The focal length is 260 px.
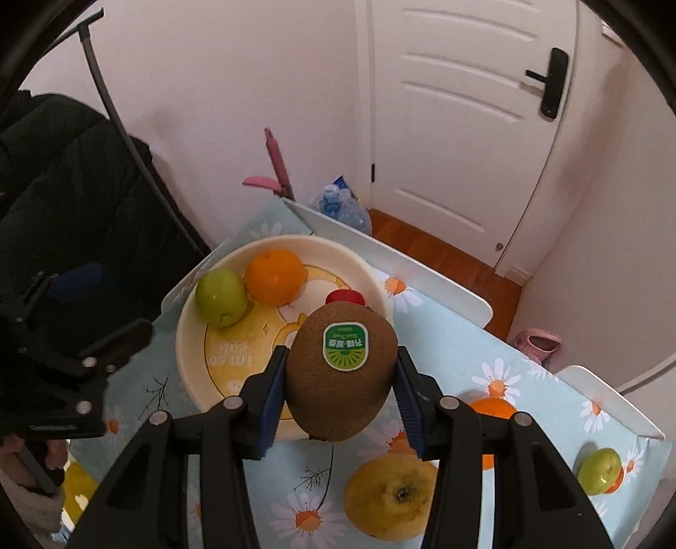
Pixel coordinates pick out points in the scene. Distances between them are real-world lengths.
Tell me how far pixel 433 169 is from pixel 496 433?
3.807 feet

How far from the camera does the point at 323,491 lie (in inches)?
6.37

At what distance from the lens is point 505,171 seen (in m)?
0.778

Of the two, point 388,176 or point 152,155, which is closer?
point 152,155

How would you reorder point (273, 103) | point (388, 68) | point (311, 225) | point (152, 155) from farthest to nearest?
point (388, 68), point (273, 103), point (152, 155), point (311, 225)

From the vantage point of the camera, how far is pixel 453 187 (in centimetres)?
100.4

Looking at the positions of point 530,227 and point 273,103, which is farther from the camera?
point 530,227

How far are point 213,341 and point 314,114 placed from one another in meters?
0.889

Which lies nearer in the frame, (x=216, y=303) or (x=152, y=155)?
(x=216, y=303)

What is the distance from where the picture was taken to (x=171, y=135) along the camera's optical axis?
0.460 metres

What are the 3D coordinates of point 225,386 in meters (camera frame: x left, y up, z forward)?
(0.104, -0.090, 0.209)

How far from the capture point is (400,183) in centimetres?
118.2

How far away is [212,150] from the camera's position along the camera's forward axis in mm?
586

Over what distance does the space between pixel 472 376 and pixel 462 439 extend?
0.178 m

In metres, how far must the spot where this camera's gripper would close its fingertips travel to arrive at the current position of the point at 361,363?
0.037

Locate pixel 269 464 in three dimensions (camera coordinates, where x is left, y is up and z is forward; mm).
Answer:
(58, -149, 176)

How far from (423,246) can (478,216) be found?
33.7cm

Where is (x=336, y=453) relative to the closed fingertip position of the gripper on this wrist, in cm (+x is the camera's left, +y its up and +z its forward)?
(0.2, -9.9, 5.1)

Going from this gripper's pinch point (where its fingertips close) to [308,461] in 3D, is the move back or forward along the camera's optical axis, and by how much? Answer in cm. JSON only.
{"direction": "forward", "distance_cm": 4.8}

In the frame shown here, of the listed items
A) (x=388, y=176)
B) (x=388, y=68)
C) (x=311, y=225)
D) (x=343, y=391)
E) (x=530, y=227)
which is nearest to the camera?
(x=343, y=391)

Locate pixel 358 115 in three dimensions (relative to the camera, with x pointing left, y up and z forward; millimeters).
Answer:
(-91, 776, 983)

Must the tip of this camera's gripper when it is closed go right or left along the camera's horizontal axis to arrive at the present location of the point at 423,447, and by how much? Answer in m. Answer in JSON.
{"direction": "right", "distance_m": 0.023}

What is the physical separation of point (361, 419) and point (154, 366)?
255 millimetres

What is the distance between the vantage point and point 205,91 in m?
0.454

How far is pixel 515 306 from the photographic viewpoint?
104.3cm

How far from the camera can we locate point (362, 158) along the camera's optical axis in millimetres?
1175

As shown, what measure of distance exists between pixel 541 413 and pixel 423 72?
1.063 m
